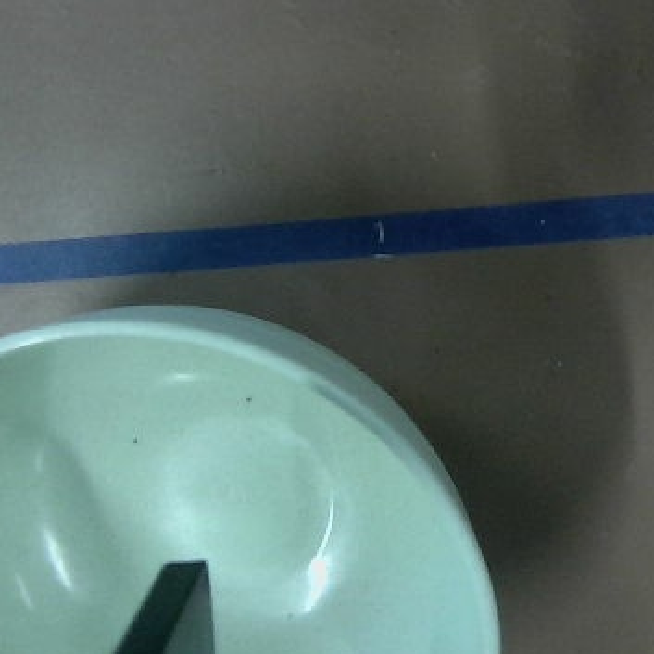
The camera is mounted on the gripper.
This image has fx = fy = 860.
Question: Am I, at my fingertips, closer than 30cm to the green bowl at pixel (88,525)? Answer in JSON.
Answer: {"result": true}

